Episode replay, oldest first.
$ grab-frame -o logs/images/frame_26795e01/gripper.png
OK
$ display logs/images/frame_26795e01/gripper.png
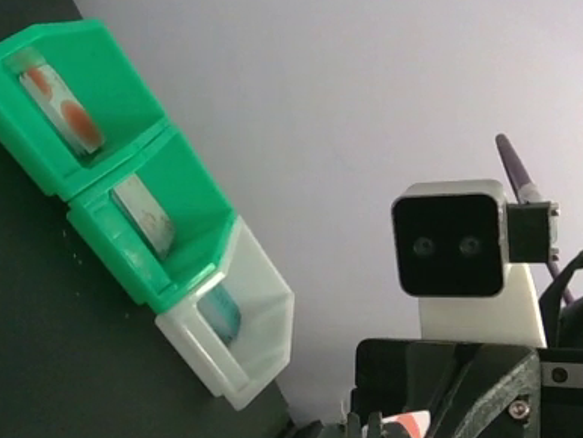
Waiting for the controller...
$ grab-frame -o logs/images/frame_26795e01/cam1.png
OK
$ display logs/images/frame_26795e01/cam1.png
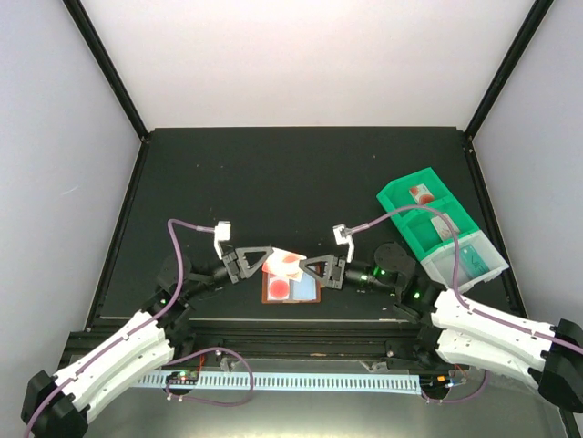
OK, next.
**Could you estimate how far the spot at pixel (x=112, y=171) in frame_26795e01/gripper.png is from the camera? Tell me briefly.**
Roughly 50.7 cm.

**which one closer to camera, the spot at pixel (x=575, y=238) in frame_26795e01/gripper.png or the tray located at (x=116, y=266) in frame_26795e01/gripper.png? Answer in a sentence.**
Pretty sure it's the tray located at (x=116, y=266) in frame_26795e01/gripper.png.

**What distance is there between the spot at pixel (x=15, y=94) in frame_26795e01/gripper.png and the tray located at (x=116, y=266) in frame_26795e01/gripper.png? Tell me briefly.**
About 15.2 cm, straight-line.

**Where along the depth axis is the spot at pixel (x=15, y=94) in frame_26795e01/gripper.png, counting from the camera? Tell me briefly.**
Somewhere near 47.4 cm.

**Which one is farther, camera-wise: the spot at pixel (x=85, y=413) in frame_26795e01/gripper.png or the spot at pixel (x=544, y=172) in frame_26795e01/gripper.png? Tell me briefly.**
The spot at pixel (x=544, y=172) in frame_26795e01/gripper.png, by depth.

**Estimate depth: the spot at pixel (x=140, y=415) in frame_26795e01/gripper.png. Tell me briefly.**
About 46.6 cm.

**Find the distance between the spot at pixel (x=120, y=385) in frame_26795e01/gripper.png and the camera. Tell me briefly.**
Approximately 46.4 cm.

